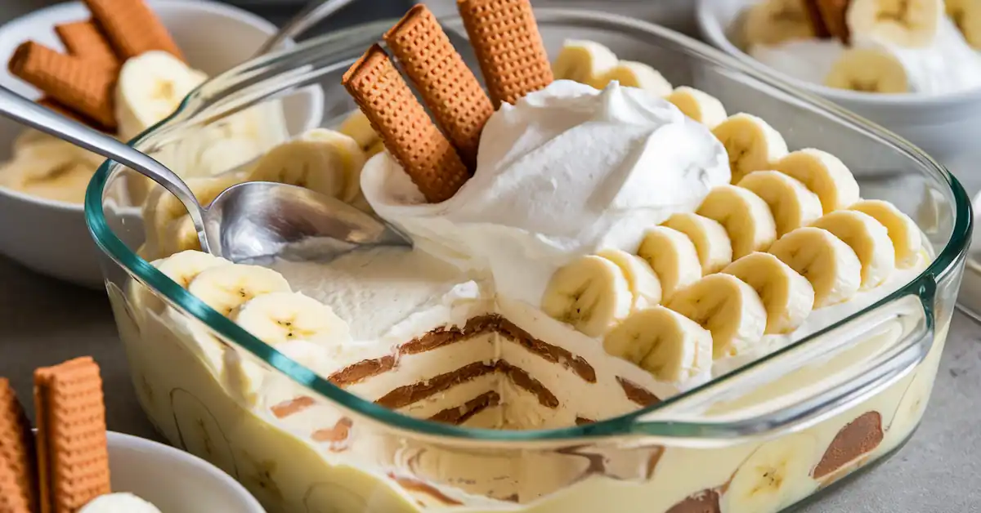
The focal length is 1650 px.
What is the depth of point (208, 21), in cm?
73.8
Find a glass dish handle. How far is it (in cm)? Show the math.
Location: (821, 394)
Edge pixels: (636, 431), (933, 323)
Apparent size = √((933 − 636)² + (431 − 323)²) = 316 px
Real size ≈ 9.2 cm
Distance from the camera = focal length × real size ÷ apparent size = 1650 × 9.2 ÷ 316 = 48.0 cm
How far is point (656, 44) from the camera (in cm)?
66.2
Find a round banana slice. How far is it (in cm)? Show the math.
Location: (290, 320)
Edge pixels: (231, 312), (349, 330)
Apparent size = √((349 − 231)² + (330 − 312)²) = 119 px
Real size ≈ 3.8 cm
Distance from the camera = focal length × real size ÷ apparent size = 1650 × 3.8 ÷ 119 = 52.7 cm
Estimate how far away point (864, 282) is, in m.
0.540
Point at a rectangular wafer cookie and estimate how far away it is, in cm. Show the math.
Location: (404, 127)
Edge pixels: (359, 60), (453, 194)
Apparent size = √((453 − 359)² + (194 − 60)²) = 164 px
Real size ≈ 5.6 cm
Distance from the camera = focal length × real size ÷ apparent size = 1650 × 5.6 ÷ 164 = 56.3 cm
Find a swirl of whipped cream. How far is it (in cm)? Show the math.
Location: (558, 184)
Edge pixels: (396, 225), (714, 140)
Apparent size = √((714 − 396)² + (225 − 140)²) = 329 px
Real size ≈ 11.3 cm
Distance from the camera = focal length × real size ÷ apparent size = 1650 × 11.3 ÷ 329 = 56.7 cm
